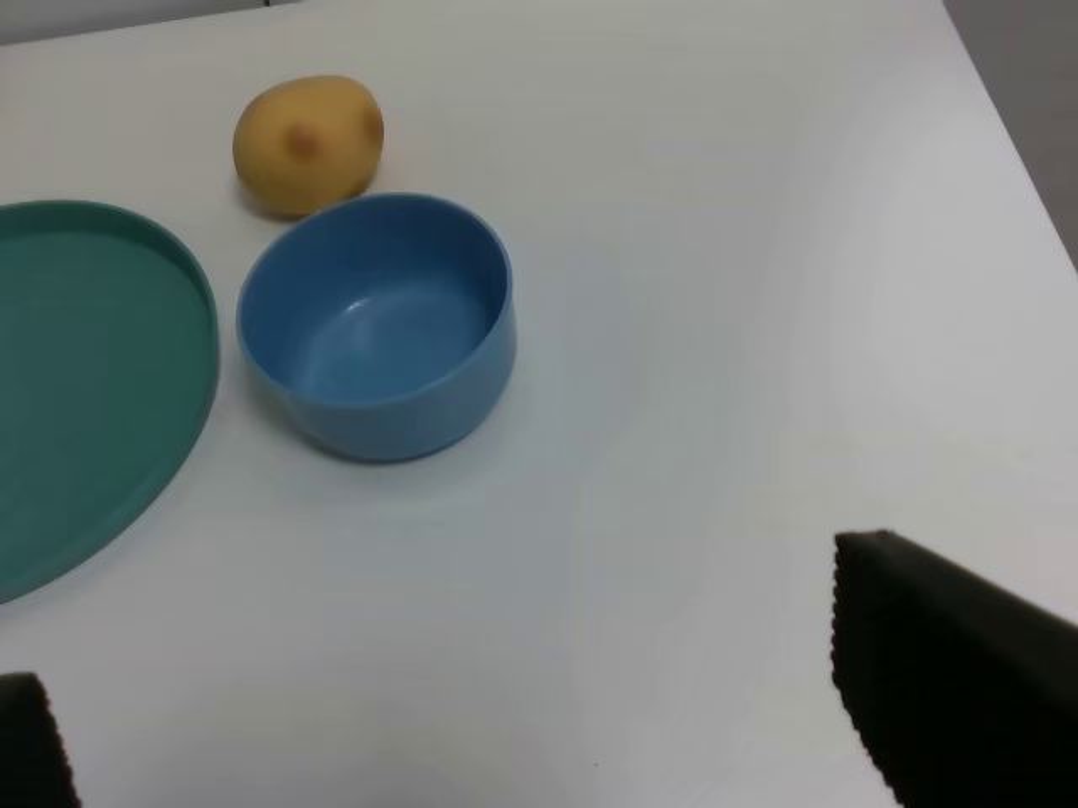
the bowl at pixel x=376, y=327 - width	11.4 centimetres
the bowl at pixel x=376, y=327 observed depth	48.2 centimetres
